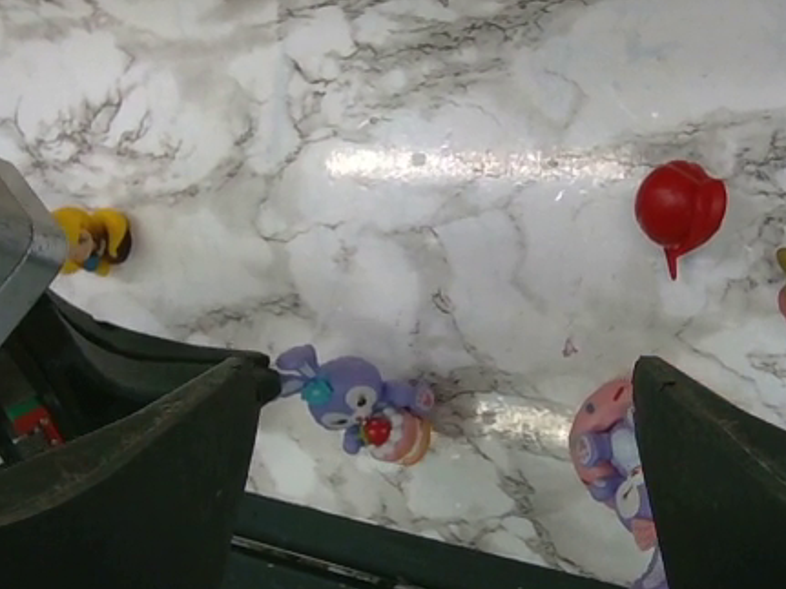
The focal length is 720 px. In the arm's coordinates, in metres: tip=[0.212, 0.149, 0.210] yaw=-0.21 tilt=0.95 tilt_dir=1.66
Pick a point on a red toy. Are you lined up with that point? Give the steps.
Red toy: pixel (679, 205)
Spot straight below the gripper: (622, 327)
Error right in the image ≈ 0.031 m
Error up in the image ≈ 0.050 m
Image right, in the arm's axes = (cos(yaw), sin(yaw)) = (cos(-0.21), sin(-0.21)) = (0.978, -0.208)
Image up, in the arm's axes = (-sin(yaw), cos(yaw)) = (0.208, 0.978)
Move = error right × image right + error up × image up = 0.031 × (0.978, -0.208) + 0.050 × (0.208, 0.978) = (0.041, 0.042) m
New position = tip + move = (0.212, 0.149) + (0.041, 0.042) = (0.253, 0.191) m
Distance to move = √(0.041² + 0.042²) = 0.059 m
Lined up (within 0.02 m)? 0.059 ≥ 0.02, so no
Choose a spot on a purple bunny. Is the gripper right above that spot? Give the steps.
Purple bunny: pixel (343, 391)
Spot straight below the gripper: (622, 327)
Error right in the image ≈ -0.114 m
Error up in the image ≈ -0.026 m
Image right, in the arm's axes = (cos(yaw), sin(yaw)) = (cos(-0.21), sin(-0.21)) = (0.978, -0.208)
Image up, in the arm's axes = (-sin(yaw), cos(yaw)) = (0.208, 0.978)
Move = error right × image right + error up × image up = -0.114 × (0.978, -0.208) + (-0.026) × (0.208, 0.978) = (-0.117, -0.002) m
New position = tip + move = (0.212, 0.149) + (-0.117, -0.002) = (0.095, 0.147) m
Distance to move = √((-0.117)² + (-0.002)²) = 0.117 m
Lined up (within 0.02 m)? 0.117 ≥ 0.02, so no
